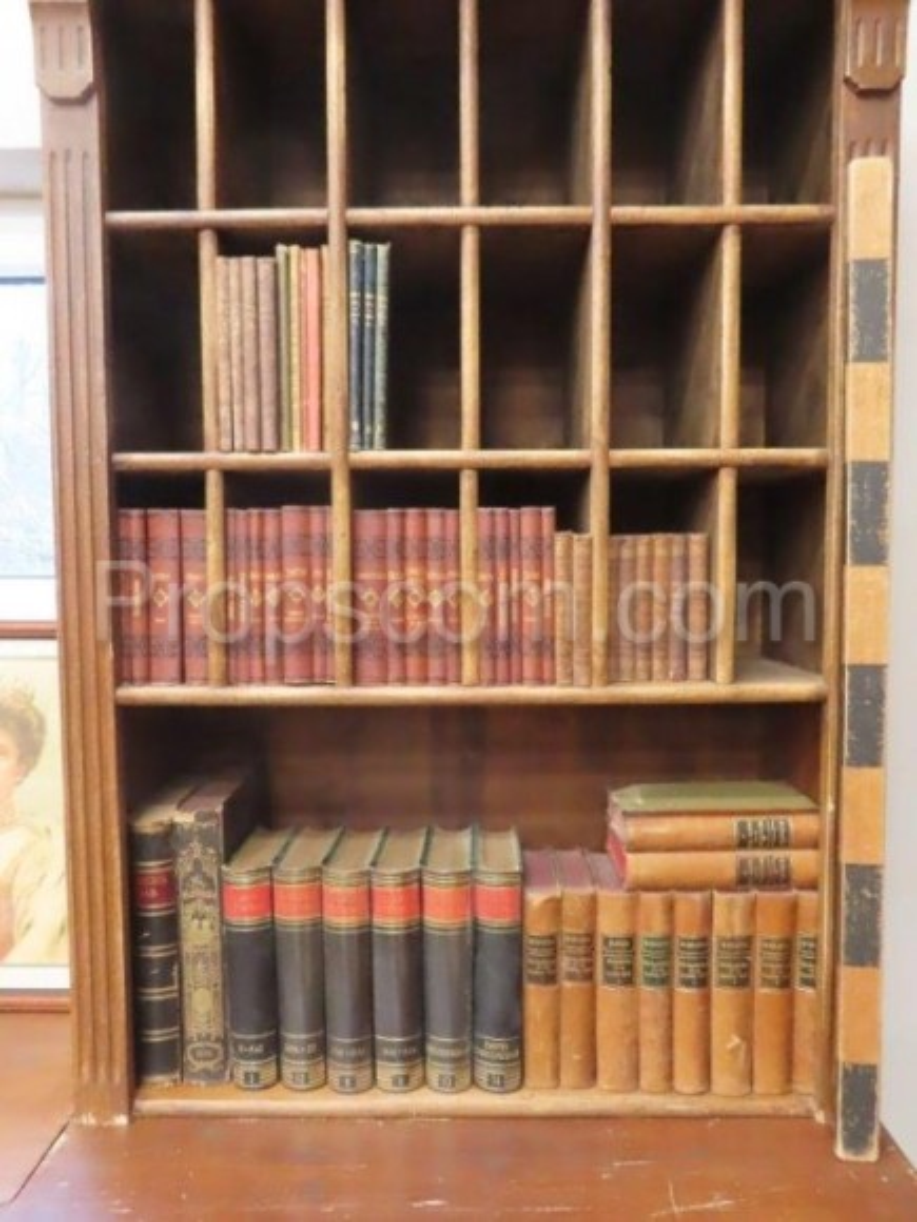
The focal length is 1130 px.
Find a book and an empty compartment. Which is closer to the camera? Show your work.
Book: at (498, 961), depth ≈ 110.5 cm
Empty compartment: at (667, 338), depth ≈ 125.0 cm
Comparison: 110.5 < 125.0
Closer: book
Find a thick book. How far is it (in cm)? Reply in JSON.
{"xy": [203, 915], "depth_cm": 111.8}
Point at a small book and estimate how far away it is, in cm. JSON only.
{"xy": [251, 959], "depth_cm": 111.1}
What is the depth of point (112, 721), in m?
1.064
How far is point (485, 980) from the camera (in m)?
1.109
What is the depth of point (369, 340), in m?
1.069
